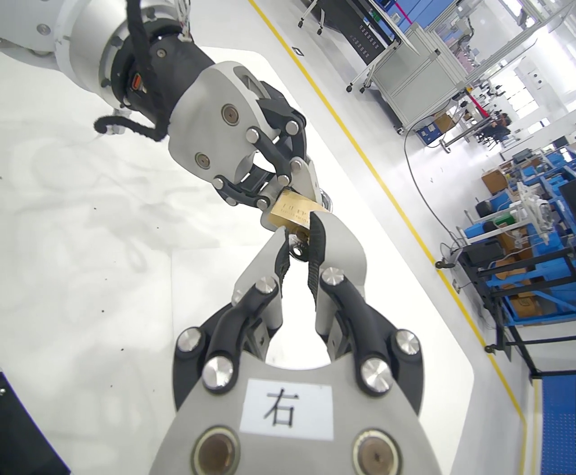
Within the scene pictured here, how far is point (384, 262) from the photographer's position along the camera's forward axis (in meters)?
0.478

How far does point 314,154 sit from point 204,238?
315 mm

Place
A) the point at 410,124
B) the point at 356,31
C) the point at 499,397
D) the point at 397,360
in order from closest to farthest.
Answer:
the point at 397,360
the point at 499,397
the point at 356,31
the point at 410,124

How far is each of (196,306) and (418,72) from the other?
11.131 ft

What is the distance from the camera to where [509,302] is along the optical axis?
210.1cm

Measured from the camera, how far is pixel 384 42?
90.92 inches

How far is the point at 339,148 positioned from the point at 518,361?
10.119 feet

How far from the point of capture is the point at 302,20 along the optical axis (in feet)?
8.196

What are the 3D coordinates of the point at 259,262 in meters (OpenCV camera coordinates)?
(-0.017, 0.018, 0.102)

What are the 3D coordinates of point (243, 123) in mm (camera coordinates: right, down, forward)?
(-34, -66, 138)

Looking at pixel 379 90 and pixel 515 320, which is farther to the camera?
pixel 379 90

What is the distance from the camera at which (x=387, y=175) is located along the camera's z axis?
2187 mm

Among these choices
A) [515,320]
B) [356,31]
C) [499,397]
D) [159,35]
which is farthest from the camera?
[356,31]

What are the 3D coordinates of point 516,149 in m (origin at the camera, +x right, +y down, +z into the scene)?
(5.680, -1.930, 5.297)

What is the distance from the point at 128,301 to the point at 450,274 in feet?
8.375

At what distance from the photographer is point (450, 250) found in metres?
2.290

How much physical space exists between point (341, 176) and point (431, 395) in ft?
1.632

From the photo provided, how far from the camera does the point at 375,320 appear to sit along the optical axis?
76 mm

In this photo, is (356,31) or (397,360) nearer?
(397,360)

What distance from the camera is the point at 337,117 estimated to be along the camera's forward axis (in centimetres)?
210.4

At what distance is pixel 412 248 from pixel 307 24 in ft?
10.020

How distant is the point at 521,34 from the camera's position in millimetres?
1777

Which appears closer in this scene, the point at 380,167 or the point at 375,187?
the point at 375,187
